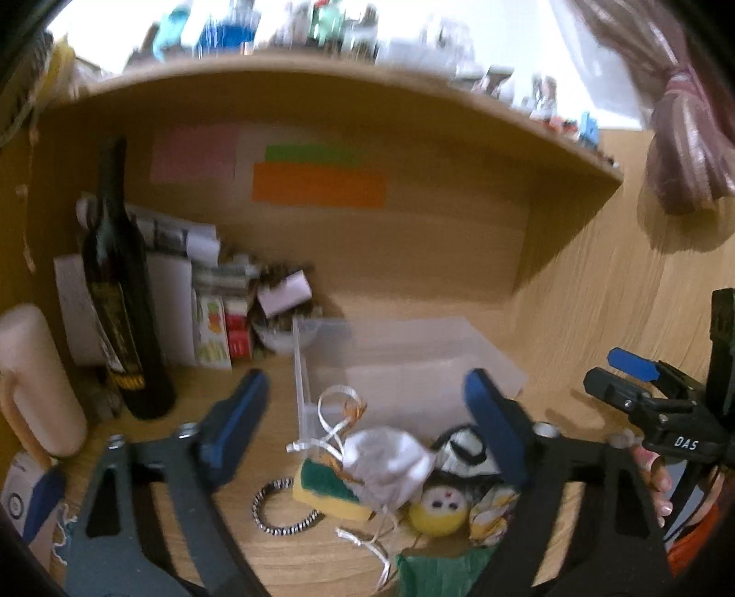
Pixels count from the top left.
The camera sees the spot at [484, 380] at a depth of 97mm.
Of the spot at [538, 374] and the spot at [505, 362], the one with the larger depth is the spot at [538, 374].
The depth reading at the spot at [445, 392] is 363mm.
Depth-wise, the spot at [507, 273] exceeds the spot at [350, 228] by 107mm.
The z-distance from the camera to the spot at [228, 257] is 349mm.
